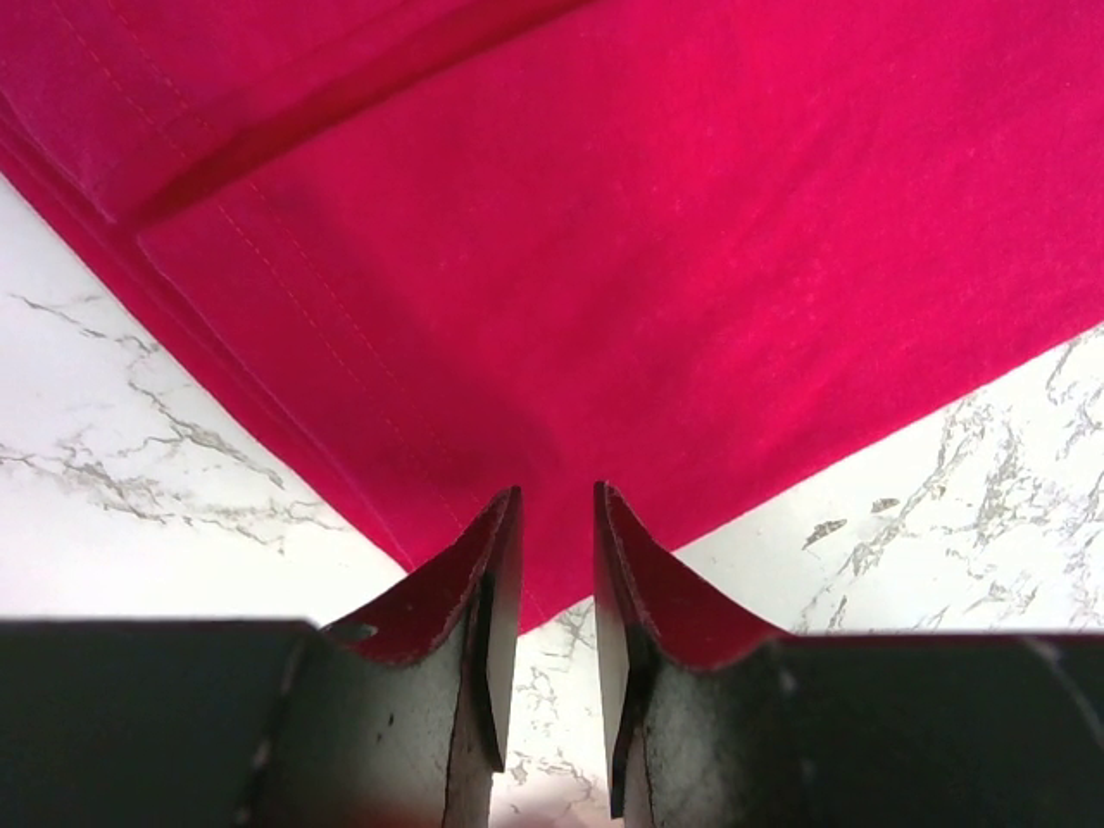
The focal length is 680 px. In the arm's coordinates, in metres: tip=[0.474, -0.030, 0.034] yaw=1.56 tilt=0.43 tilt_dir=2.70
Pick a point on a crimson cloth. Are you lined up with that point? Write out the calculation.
Crimson cloth: pixel (668, 249)
Going straight down, the gripper lands at: (541, 460)
Offset right in the image ≈ 0.027 m
Offset up in the image ≈ 0.049 m
Image right, in the arm's axes = (cos(yaw), sin(yaw)) = (cos(1.56), sin(1.56)) = (0.011, 1.000)
Image up, in the arm's axes = (-sin(yaw), cos(yaw)) = (-1.000, 0.011)
Move = offset right × image right + offset up × image up = 0.027 × (0.011, 1.000) + 0.049 × (-1.000, 0.011) = (-0.049, 0.028) m
Goal = tip + move = (0.474, -0.030) + (-0.049, 0.028) = (0.425, -0.002) m
Length of the move = √((-0.049)² + 0.028²) = 0.056 m
Lined up (within 0.02 m)? 0.056 ≥ 0.02, so no
